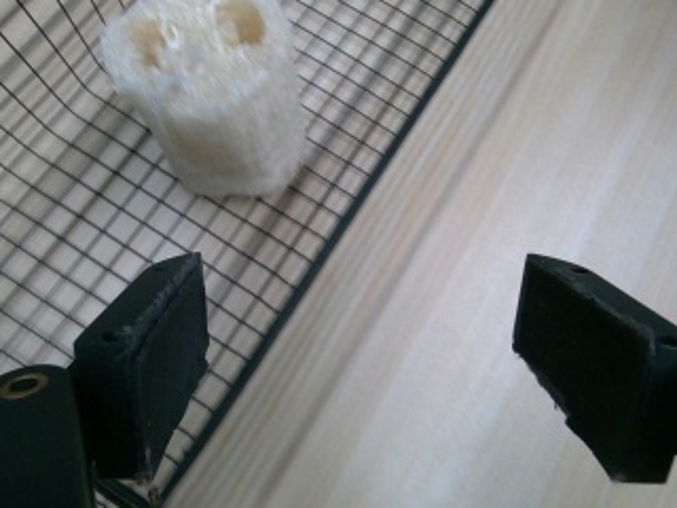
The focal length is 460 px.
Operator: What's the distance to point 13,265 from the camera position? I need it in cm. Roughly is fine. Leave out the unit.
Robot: 20
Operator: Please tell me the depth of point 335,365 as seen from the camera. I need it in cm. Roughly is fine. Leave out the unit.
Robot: 21
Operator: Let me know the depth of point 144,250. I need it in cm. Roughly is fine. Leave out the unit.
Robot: 21
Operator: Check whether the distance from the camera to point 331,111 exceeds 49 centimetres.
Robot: No
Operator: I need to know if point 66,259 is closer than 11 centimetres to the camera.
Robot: No
